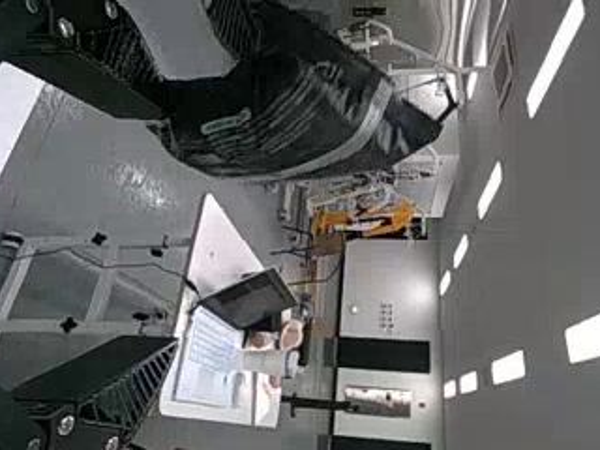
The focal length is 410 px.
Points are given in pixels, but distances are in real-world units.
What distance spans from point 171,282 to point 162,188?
0.553 metres

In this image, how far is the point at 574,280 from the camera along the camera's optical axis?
321.0 centimetres

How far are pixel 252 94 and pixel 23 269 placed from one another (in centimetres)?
149.2

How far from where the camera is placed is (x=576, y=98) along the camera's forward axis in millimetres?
3237

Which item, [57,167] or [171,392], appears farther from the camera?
[57,167]

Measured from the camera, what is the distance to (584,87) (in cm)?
312.4

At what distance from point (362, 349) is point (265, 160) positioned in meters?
9.994

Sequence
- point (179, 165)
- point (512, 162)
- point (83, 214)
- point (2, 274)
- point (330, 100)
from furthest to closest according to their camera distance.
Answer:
1. point (512, 162)
2. point (179, 165)
3. point (83, 214)
4. point (2, 274)
5. point (330, 100)

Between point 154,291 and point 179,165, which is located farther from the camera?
point 179,165

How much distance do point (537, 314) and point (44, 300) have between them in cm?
417.7

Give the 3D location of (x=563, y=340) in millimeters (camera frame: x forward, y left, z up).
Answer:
(3389, -2295, -1007)

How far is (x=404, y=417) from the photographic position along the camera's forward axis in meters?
9.249

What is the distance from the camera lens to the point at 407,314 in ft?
31.191

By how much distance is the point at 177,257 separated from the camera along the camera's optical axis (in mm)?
2539

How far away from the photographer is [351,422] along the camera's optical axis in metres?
9.437

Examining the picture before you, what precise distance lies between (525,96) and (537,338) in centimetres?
263.1

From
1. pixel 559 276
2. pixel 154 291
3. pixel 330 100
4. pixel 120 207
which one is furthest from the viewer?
pixel 559 276

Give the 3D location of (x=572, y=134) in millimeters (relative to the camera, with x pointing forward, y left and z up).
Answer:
(3297, -2321, 775)

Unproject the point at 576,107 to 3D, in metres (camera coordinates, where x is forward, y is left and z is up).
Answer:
(3.234, -2.311, 0.981)

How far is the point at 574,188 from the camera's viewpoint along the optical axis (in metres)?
3.249

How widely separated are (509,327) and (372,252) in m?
5.024

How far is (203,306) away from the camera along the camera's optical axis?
112.4cm
